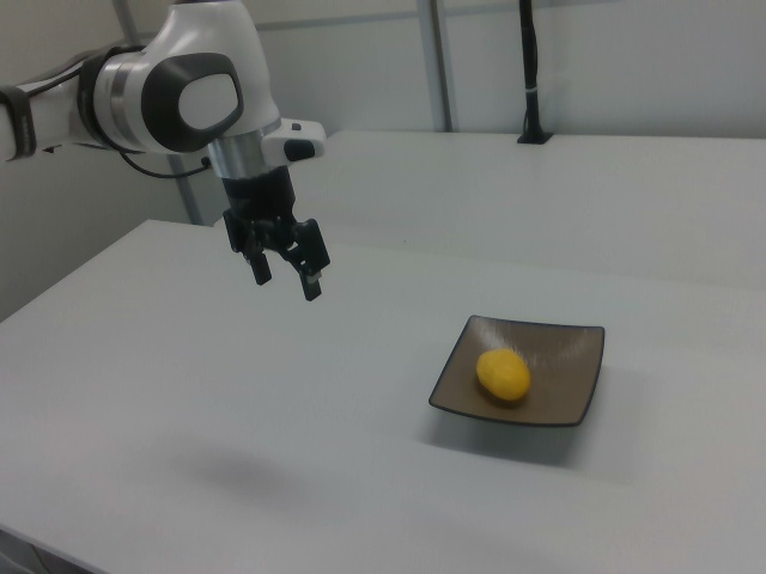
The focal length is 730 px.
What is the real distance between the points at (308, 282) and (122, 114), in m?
0.285
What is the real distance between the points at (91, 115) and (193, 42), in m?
0.123
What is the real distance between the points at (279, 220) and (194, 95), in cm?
19.2
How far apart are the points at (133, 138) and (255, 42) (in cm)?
16.3
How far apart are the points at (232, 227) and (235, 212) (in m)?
0.072
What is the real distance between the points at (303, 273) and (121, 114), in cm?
26.9
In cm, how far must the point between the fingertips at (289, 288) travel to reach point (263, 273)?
4.5
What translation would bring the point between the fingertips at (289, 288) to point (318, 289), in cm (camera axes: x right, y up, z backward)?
4.1, -0.1, 3.8
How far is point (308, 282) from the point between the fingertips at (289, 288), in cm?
5.6
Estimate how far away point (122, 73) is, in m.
0.681
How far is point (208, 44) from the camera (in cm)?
70.4
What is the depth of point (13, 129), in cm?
66.2
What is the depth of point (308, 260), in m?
0.827
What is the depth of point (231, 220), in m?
0.890
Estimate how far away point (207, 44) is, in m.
0.703
